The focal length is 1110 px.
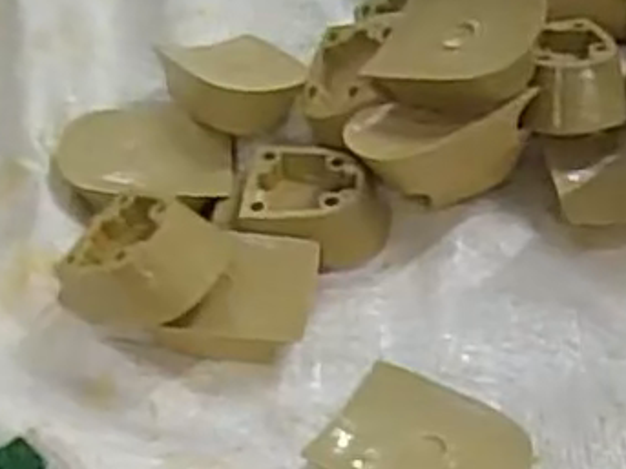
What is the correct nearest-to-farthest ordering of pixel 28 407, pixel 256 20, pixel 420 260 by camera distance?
1. pixel 28 407
2. pixel 420 260
3. pixel 256 20

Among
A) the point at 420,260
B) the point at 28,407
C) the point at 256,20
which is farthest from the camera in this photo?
the point at 256,20

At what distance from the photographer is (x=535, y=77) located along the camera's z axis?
1.168ft

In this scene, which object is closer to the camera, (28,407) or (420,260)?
(28,407)

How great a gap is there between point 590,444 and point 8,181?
216 millimetres

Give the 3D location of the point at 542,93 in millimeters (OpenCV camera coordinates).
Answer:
(74, -45, 363)

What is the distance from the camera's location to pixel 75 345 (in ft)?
1.141

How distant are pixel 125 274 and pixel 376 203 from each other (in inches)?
3.73

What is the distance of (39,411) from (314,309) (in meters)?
0.090

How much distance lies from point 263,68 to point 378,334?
0.113 m

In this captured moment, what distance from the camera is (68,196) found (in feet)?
1.252

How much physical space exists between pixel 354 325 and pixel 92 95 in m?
0.148

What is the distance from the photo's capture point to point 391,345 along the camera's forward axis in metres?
0.341

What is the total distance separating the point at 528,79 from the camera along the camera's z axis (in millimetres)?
350

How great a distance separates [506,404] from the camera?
1.071 feet

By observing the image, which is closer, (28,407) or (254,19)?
(28,407)

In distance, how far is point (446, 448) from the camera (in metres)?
0.300

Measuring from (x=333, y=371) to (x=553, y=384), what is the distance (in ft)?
0.218

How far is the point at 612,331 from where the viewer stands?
337mm

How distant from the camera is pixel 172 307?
0.326 m

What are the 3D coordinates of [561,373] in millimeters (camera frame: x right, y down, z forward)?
(74, 42, 331)

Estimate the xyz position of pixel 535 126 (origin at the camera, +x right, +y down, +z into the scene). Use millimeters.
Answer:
(73, -35, 368)
